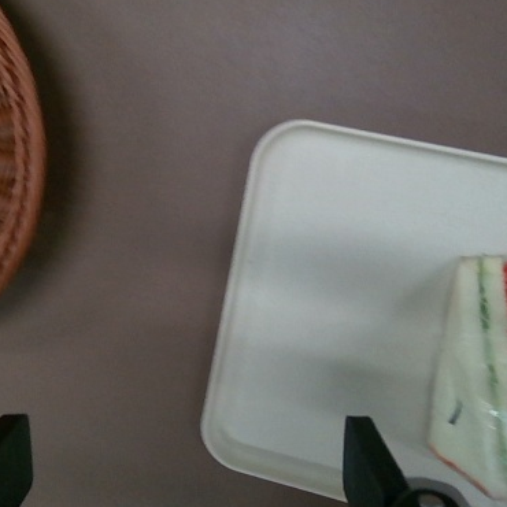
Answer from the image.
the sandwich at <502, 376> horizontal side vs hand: right
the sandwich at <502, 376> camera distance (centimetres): 31
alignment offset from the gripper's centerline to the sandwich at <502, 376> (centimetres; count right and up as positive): (17, -4)
